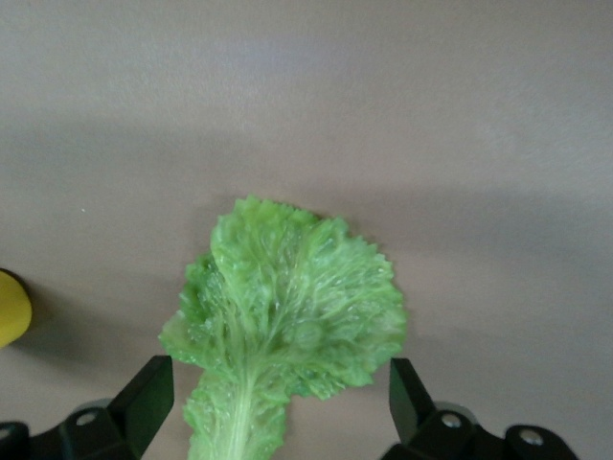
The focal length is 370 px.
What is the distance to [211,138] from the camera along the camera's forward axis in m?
0.186

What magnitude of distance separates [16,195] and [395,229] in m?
0.205

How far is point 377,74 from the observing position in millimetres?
174

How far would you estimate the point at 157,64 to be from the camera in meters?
0.180

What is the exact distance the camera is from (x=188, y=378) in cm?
21.9

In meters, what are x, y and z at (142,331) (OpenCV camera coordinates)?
(-0.097, 0.058, 0.214)

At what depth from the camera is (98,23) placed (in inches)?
7.00

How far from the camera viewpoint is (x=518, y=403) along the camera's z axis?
0.207 meters

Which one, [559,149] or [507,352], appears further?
[507,352]

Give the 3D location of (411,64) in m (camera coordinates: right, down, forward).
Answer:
(0.048, -0.078, 0.172)

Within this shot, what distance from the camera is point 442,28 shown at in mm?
167

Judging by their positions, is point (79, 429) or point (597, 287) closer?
point (79, 429)

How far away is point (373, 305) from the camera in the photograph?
0.190m

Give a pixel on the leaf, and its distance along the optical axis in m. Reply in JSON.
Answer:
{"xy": [288, 306], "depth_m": 0.186}

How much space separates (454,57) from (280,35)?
82mm

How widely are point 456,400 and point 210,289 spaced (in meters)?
0.152

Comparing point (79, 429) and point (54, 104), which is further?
point (54, 104)

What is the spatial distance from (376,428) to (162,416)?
132 mm
